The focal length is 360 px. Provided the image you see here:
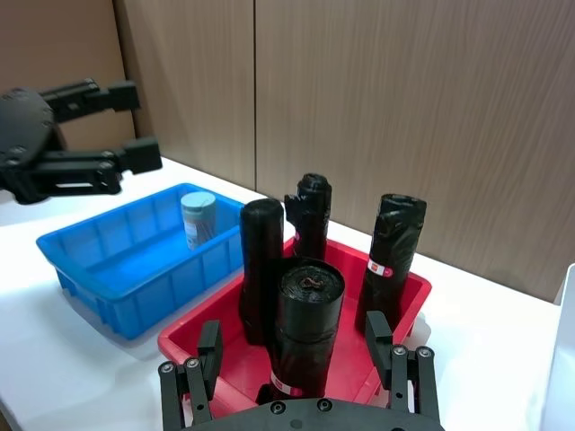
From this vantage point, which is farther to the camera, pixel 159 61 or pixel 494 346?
pixel 159 61

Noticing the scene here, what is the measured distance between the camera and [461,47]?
427 mm

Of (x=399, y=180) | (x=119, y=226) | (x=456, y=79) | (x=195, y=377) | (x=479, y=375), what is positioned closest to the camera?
(x=195, y=377)

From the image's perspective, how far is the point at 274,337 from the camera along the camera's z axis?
10.10 inches

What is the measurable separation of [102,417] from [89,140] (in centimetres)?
67.1

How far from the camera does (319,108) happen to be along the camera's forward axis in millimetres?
576

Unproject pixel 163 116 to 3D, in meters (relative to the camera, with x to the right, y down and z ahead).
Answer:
(-0.286, -0.233, 0.821)

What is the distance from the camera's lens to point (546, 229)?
447 millimetres

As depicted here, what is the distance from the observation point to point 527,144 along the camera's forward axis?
424mm

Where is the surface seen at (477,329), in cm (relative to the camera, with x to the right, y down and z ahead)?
(23.4, 13.9, 42.9)

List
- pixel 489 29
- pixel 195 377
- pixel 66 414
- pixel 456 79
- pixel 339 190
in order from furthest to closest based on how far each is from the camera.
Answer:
pixel 339 190, pixel 456 79, pixel 489 29, pixel 66 414, pixel 195 377

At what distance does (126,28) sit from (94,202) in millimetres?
400

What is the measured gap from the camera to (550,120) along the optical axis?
15.82 inches

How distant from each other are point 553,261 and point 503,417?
230mm

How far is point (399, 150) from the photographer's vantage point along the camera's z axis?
52.4cm

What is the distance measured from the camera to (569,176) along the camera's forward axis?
1.350 feet

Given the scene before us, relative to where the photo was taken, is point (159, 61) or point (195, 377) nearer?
point (195, 377)

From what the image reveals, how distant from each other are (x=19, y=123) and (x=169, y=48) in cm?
61.4

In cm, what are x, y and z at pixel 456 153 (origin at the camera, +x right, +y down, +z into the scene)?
(23.2, -8.4, 47.8)

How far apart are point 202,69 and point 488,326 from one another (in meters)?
0.649

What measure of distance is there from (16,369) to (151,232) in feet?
0.812

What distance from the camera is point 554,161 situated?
1.359ft

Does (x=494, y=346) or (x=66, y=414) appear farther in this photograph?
(x=494, y=346)
